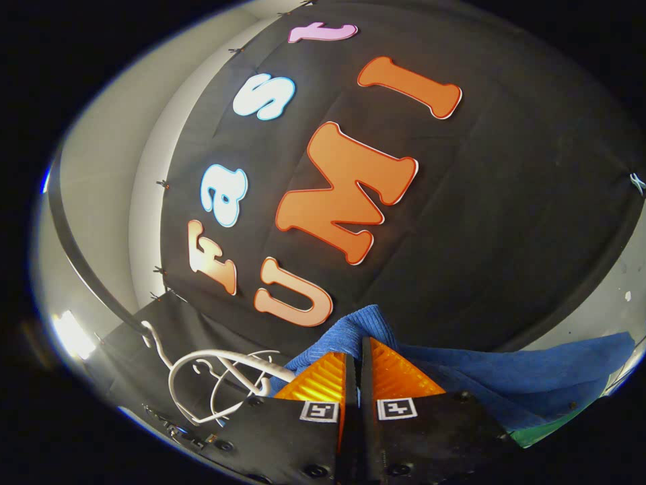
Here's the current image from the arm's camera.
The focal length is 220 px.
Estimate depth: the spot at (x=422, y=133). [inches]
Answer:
Roughly 18.5in from the viewpoint.
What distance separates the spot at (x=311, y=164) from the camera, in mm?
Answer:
Roughly 608mm from the viewpoint.
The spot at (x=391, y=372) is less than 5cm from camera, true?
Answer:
no
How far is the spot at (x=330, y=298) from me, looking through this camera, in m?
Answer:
Maybe 0.738m.
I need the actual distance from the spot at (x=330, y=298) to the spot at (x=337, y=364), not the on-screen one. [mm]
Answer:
Around 649mm.
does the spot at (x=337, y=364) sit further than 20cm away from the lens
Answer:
no
